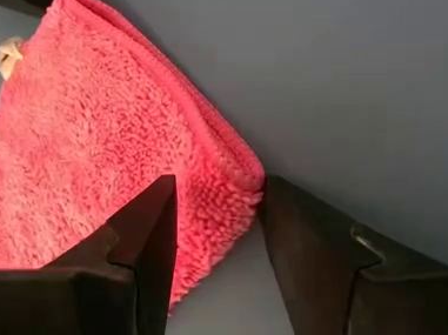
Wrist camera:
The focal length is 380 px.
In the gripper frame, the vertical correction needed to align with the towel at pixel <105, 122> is 1.0 cm up.
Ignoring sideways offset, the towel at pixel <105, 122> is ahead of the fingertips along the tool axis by 3.4 cm.
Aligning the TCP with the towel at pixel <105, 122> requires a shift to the left.
